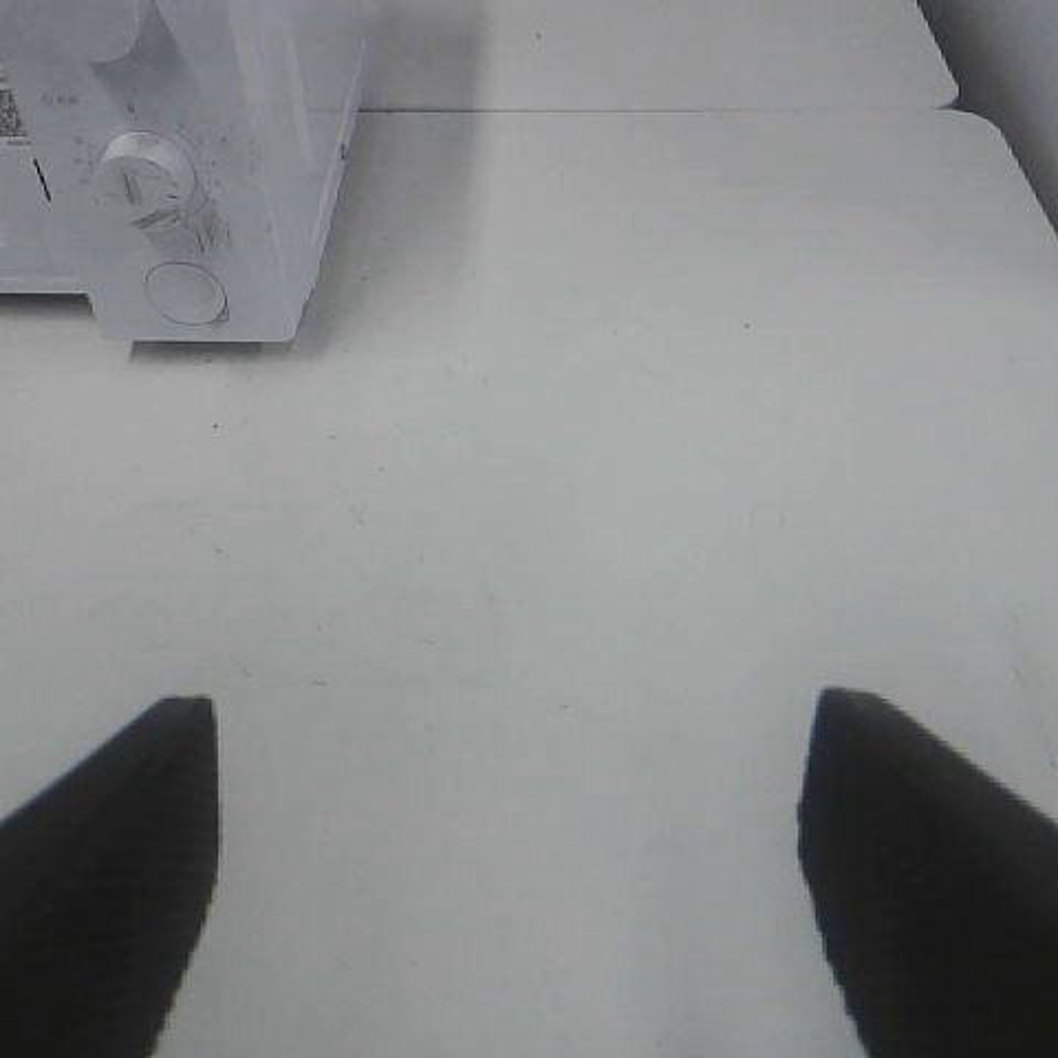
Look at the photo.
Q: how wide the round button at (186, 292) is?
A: 3.5 cm
